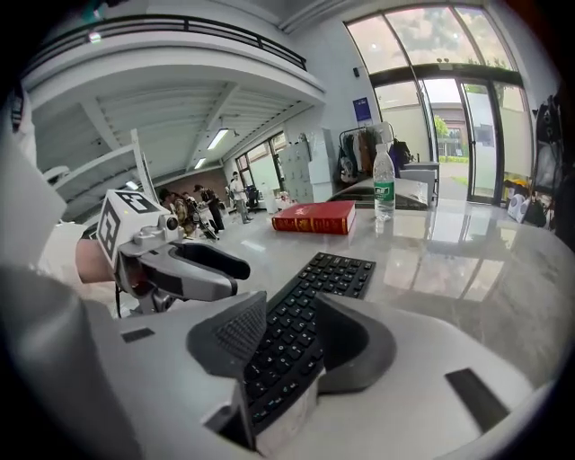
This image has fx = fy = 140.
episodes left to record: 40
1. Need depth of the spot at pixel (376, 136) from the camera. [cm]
From where the picture was taken, the spot at pixel (376, 136) is about 186cm away.
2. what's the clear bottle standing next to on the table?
The clear bottle is standing next to the red book.
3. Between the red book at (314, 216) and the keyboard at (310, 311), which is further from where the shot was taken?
Of the keyboard at (310, 311) and the red book at (314, 216), the more distant from the viewpoint is the red book.
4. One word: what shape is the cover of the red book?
Rectangular
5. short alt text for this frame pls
Robot gripper over a desk by glass doors
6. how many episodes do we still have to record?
40 episodes
